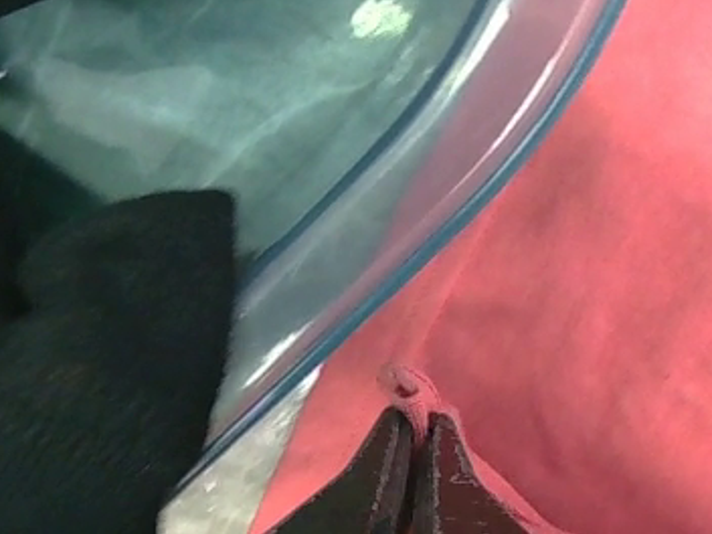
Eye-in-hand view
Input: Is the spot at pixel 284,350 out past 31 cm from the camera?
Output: No.
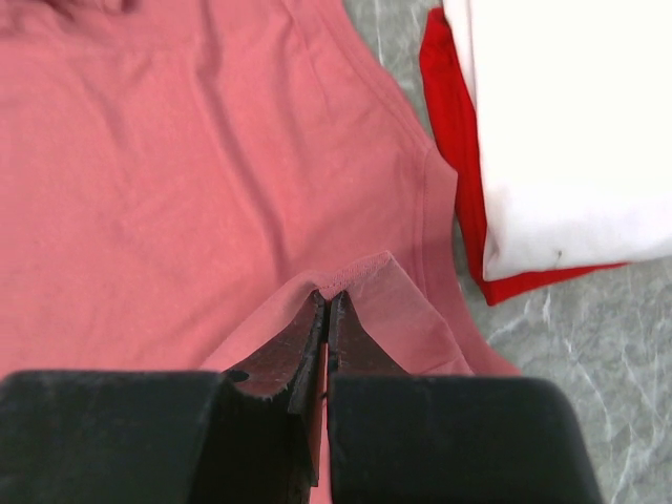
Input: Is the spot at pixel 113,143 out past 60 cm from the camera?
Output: No.
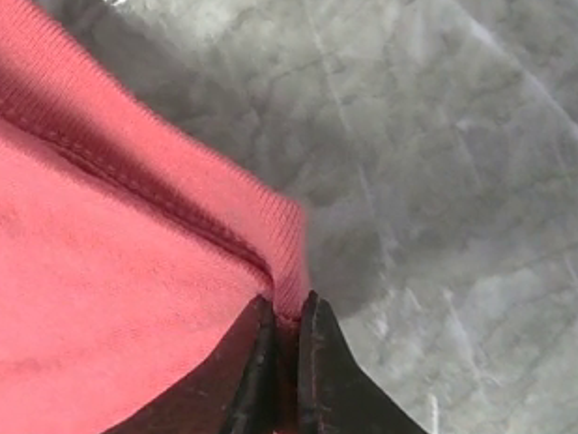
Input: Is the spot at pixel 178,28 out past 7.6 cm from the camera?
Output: Yes.
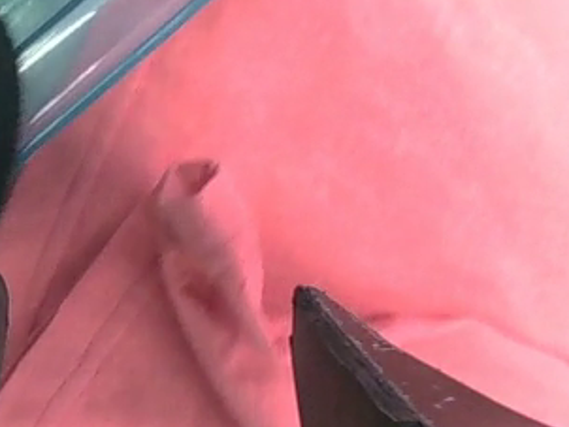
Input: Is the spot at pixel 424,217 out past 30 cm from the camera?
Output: No.
